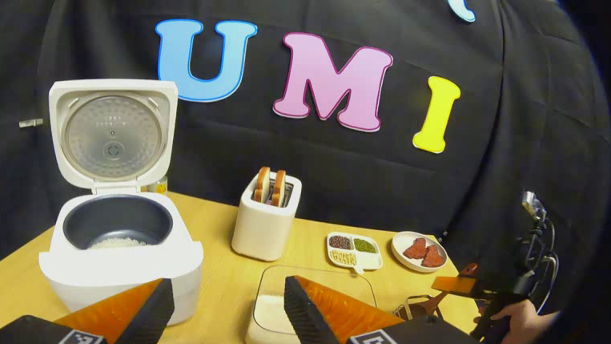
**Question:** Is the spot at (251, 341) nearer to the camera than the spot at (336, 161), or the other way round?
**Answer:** The spot at (251, 341)

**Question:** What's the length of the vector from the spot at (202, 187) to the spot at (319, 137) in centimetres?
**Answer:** 42.7cm

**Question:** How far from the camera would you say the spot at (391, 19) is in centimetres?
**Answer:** 67.9cm

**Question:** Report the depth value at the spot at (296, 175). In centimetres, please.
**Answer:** 82.7cm

